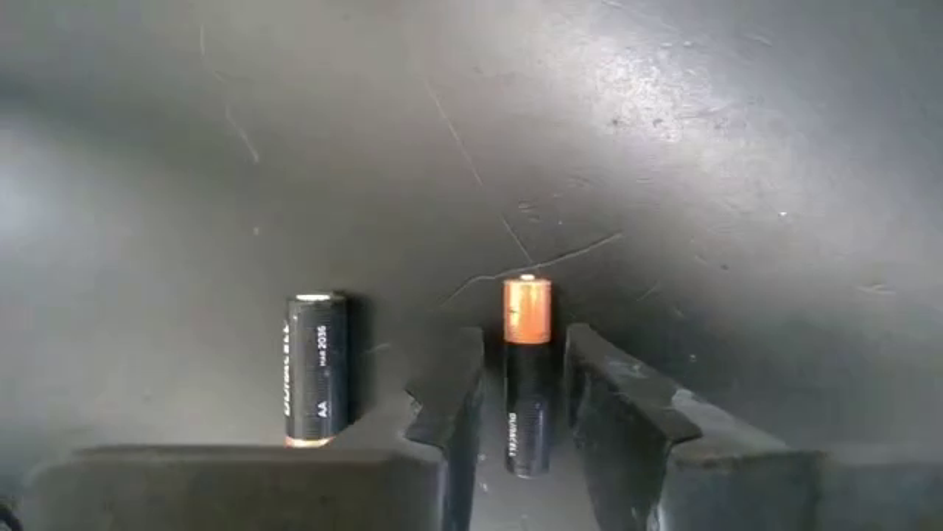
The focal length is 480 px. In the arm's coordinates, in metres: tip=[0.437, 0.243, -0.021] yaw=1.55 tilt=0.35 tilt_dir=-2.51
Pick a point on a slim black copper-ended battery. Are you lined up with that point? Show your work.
Slim black copper-ended battery: at (526, 368)
Going straight down, the gripper lands at: (522, 349)
Error right in the picture ≈ 0.005 m
Error up in the picture ≈ 0.005 m (as if seen from straight overhead; perspective puts the point's pixel below the landing spot)
Picture right, in the arm's axes = (cos(yaw), sin(yaw)) = (cos(1.55), sin(1.55)) = (0.021, 1.000)
Picture up, in the arm's axes = (-sin(yaw), cos(yaw)) = (-1.000, 0.021)
Move = error right × picture right + error up × picture up = 0.005 × (0.021, 1.000) + 0.005 × (-1.000, 0.021) = (-0.005, 0.005) m
Target = tip + move = (0.437, 0.243) + (-0.005, 0.005) = (0.432, 0.248) m
Distance to move = √((-0.005)² + 0.005²) = 0.007 m
Lined up (within 0.02 m)? 0.007 < 0.02, so yes
